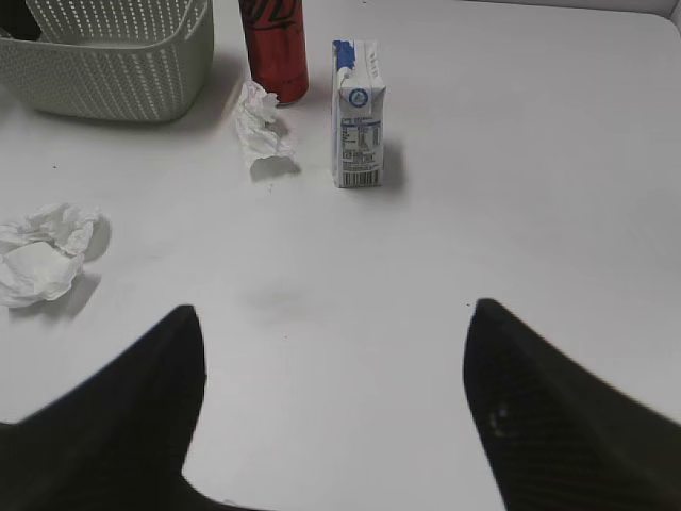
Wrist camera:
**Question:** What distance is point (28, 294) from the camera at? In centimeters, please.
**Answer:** 36.7

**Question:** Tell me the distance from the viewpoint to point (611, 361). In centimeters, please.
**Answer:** 35.8

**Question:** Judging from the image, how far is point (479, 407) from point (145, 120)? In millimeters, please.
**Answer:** 471

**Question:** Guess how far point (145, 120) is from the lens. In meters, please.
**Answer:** 0.503

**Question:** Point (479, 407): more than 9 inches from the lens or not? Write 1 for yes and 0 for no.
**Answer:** 0

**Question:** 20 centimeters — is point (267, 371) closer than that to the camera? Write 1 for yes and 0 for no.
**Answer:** 0

